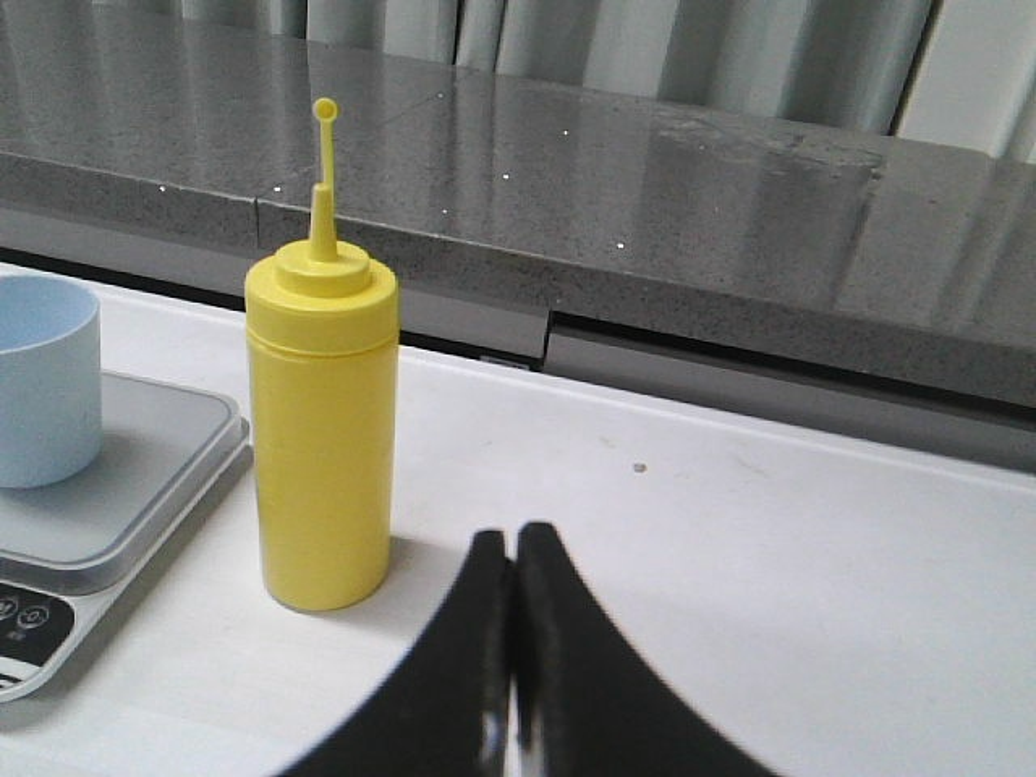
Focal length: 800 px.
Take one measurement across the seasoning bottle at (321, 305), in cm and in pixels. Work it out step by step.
True size ≈ 23.3 cm
Opposite edges: (321, 99), (321, 609)
Size in the image = 609 - 99 = 510 px
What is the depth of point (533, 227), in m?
0.596
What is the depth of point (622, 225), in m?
0.618
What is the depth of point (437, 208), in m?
0.608
